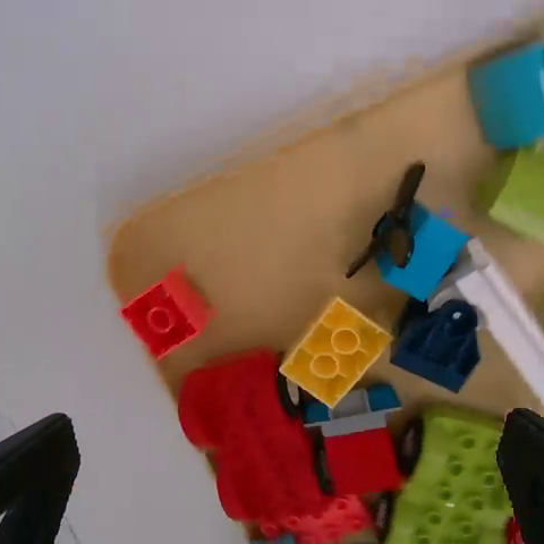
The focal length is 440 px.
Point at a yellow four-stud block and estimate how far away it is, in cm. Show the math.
Position in the image: (334, 353)
Edges: (305, 390), (364, 316)
Span in the image = √((364 − 305)² + (390 − 316)²) = 95 px
True span ≈ 4.7 cm
Depth = focal length × true span ÷ span in the image = 440 × 4.7 ÷ 95 = 21.8 cm
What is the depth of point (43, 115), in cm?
23.0
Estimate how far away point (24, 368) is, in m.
0.283
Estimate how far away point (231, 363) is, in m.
0.234
